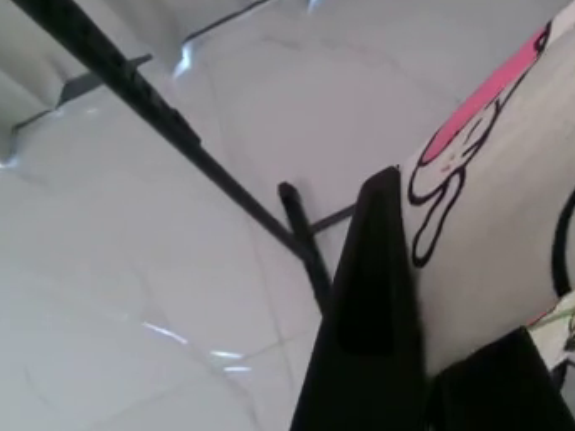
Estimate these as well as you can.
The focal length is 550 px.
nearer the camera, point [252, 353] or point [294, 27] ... point [252, 353]
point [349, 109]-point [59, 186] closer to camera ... point [349, 109]
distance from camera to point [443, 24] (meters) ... 1.23
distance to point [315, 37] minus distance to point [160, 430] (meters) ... 0.28
